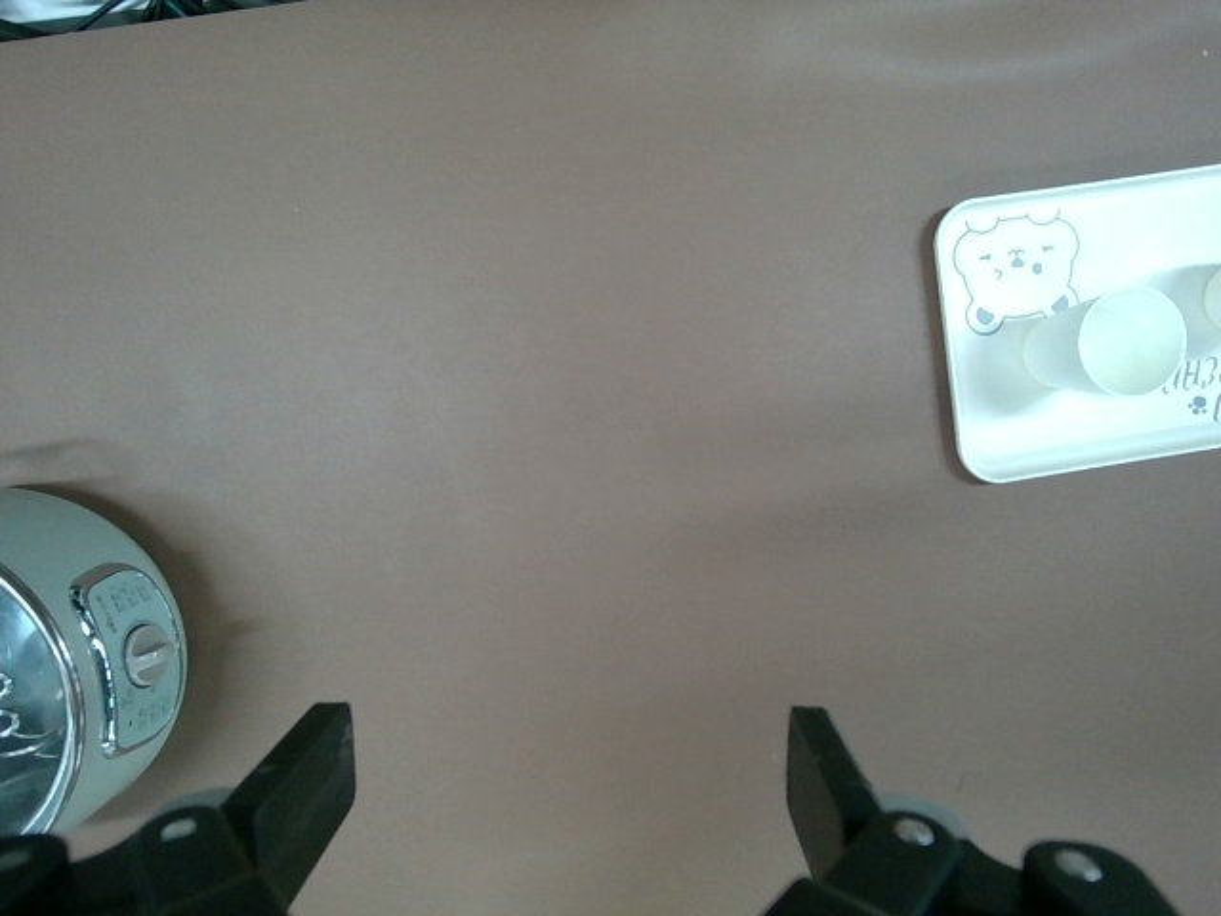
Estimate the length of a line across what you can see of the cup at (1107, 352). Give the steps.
Actual size ≈ 6.7 cm
Edges: (1091, 303), (1121, 394)
Size in the image = √((1121 - 1091)² + (394 - 303)²) = 96 px
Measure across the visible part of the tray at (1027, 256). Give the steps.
Actual size ≈ 22.3 cm
Edges: (1072, 187), (1110, 465)
Size in the image = √((1110 - 1072)² + (465 - 187)²) = 281 px
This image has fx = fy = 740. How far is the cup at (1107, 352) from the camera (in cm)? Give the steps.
Depth = focal length × actual size / size in the image = 740 × 6.7 / 96 = 51.6 cm
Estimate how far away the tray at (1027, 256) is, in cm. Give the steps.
Depth = focal length × actual size / size in the image = 740 × 22.3 / 281 = 58.7 cm
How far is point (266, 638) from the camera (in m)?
0.568
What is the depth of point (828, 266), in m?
0.572
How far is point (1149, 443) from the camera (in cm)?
59.4
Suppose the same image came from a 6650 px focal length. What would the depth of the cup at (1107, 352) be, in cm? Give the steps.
Depth = focal length × actual size / size in the image = 6650 × 6.7 / 96 = 464.1 cm
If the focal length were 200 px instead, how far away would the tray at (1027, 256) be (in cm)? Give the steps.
Depth = focal length × actual size / size in the image = 200 × 22.3 / 281 = 15.9 cm
